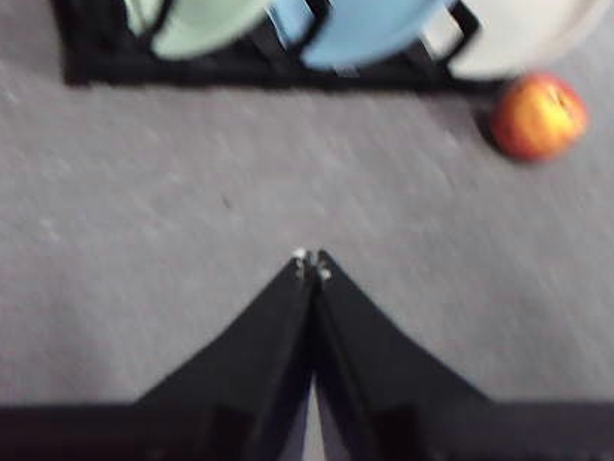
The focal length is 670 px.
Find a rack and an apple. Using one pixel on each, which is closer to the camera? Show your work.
Rack: at (103, 51), depth ≈ 43.0 cm
Apple: at (540, 118), depth ≈ 54.1 cm
Comparison: 43.0 < 54.1
Answer: rack
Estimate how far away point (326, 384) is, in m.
0.105
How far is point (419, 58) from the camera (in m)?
0.593
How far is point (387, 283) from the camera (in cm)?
41.3
